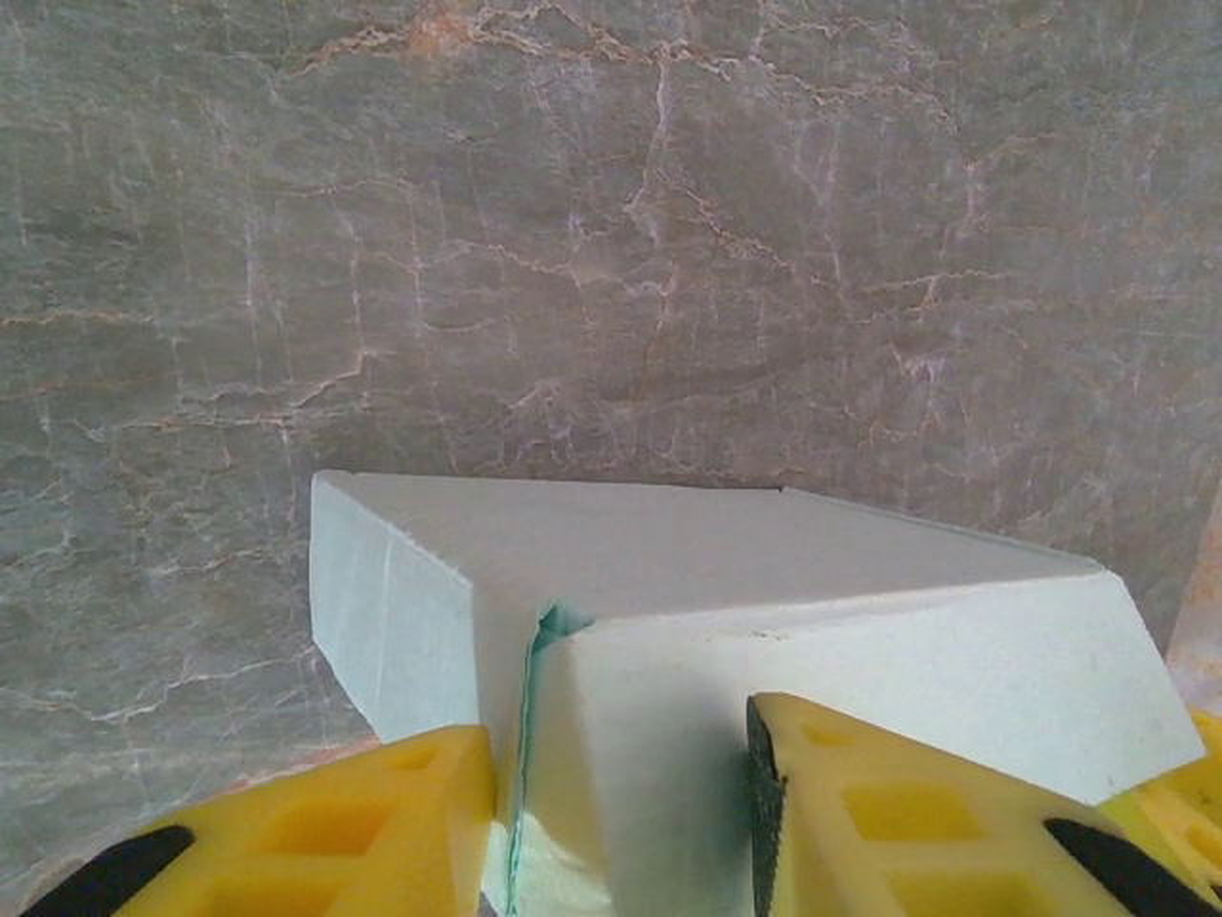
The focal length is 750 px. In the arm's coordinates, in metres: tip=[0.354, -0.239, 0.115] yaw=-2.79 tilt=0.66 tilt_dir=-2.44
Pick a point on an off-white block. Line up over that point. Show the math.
Off-white block: pixel (1007, 654)
Going straight down, the gripper lands at: (611, 738)
Gap right in the picture ≈ 0.079 m
Gap up in the picture ≈ -0.010 m, after correcting for the viewing angle (in raw pixels, the point is above the landing spot)
Picture right, in the arm's axes = (cos(yaw), sin(yaw)) = (cos(-2.79), sin(-2.79)) = (-0.939, -0.344)
Picture up, in the arm's axes = (-sin(yaw), cos(yaw)) = (0.344, -0.939)
Move = gap right × picture right + gap up × picture up = 0.079 × (-0.939, -0.344) + (-0.010) × (0.344, -0.939) = (-0.078, -0.018) m
Target = tip + move = (0.354, -0.239) + (-0.078, -0.018) = (0.276, -0.257) m
Distance to move = √((-0.078)² + (-0.018)²) = 0.080 m
Already lined up (within 0.02 m)? 0.080 ≥ 0.02, so no
